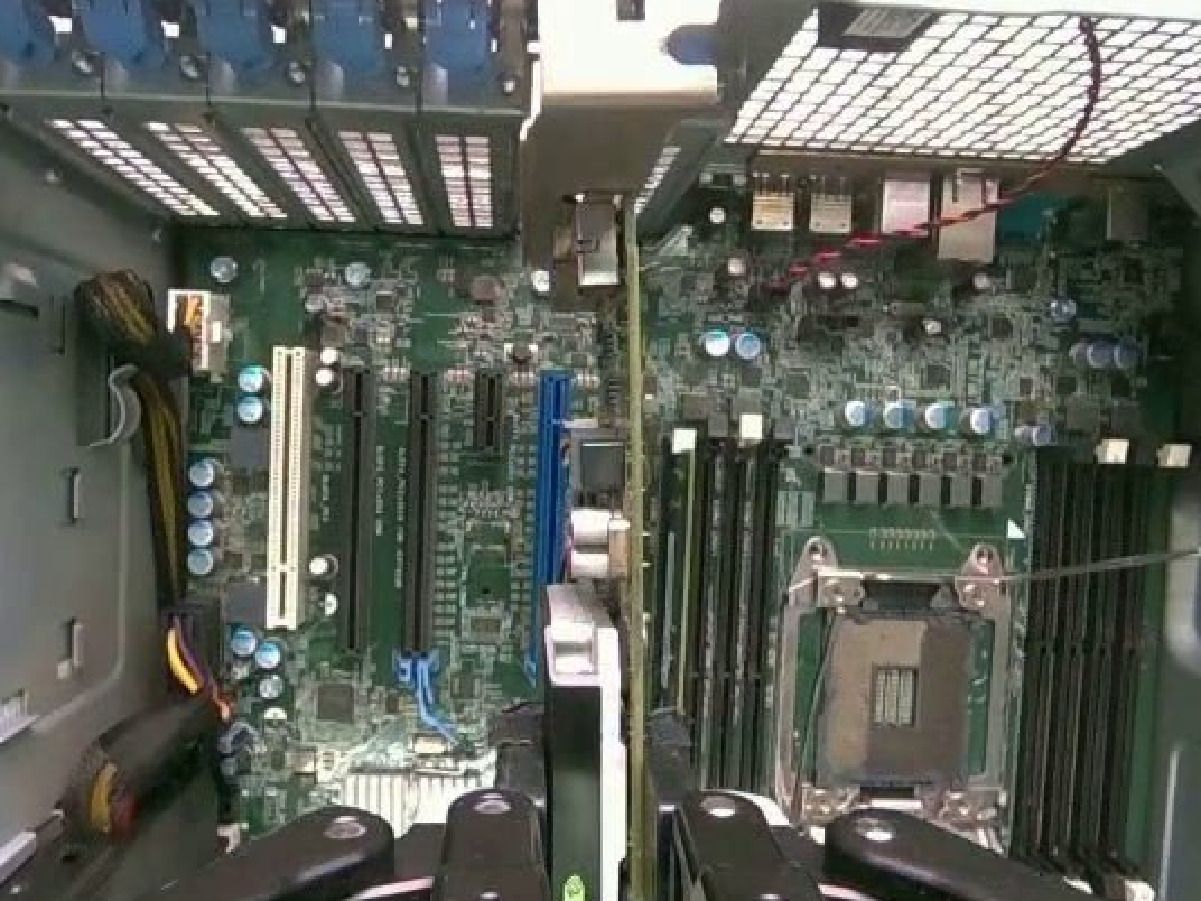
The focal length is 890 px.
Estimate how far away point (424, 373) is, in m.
0.273
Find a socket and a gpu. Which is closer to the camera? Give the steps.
Socket: at (895, 700), depth ≈ 28.8 cm
Gpu: at (583, 814), depth ≈ 12.7 cm
Compare the depths: 12.7 < 28.8
Closer: gpu
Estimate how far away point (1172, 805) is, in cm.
28.7
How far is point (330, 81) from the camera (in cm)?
16.8
